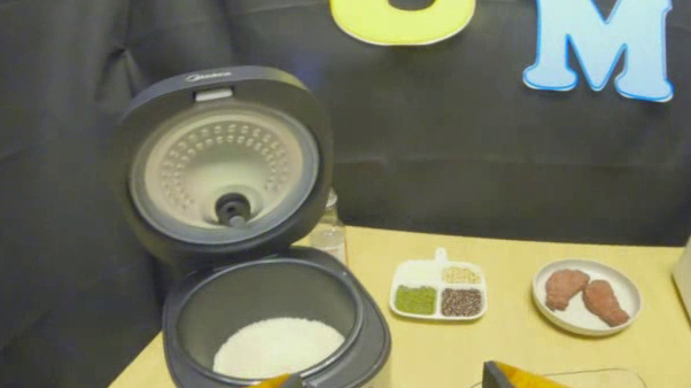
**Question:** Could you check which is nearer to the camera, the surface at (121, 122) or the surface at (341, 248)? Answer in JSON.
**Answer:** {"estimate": "surface at (121, 122)"}

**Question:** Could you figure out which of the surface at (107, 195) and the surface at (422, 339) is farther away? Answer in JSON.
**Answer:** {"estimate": "surface at (107, 195)"}

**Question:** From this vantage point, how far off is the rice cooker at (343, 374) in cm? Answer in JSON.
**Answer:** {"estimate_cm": 29.6}

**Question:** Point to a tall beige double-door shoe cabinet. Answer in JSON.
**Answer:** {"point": null}

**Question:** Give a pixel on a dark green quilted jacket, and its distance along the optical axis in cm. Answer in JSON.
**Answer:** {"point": null, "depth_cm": null}

